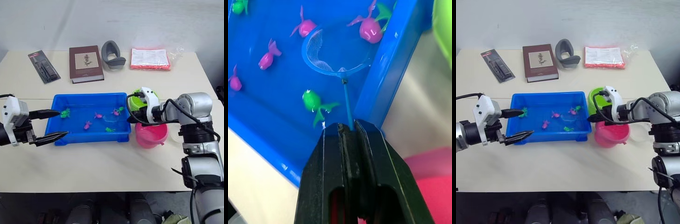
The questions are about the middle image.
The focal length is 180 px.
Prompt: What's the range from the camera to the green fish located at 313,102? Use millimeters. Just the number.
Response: 179

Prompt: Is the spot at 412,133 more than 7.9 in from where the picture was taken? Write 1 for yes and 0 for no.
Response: 0

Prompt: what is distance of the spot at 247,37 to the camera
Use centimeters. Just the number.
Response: 25.8

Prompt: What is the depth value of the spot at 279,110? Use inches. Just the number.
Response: 8.4

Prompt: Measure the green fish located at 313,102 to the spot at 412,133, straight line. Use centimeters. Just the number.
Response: 9.5

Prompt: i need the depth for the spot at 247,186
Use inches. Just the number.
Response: 10.5

